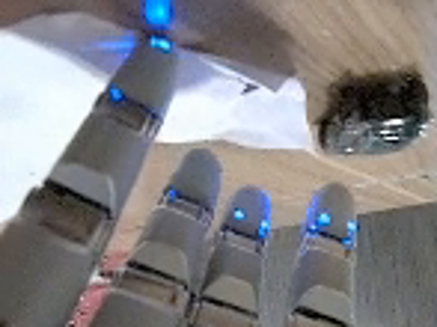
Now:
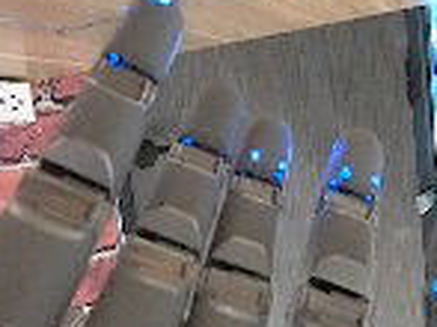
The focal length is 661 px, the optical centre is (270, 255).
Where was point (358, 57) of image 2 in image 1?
[397, 215]
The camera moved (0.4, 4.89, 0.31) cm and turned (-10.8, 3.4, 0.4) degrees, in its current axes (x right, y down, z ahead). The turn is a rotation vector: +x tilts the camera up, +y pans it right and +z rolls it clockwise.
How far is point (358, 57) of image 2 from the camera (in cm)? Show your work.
In image 1: (397, 215)
Lens distortion: small, but non-square pixels can throw off triangulation
Estimated depth ≈ 180.0 cm
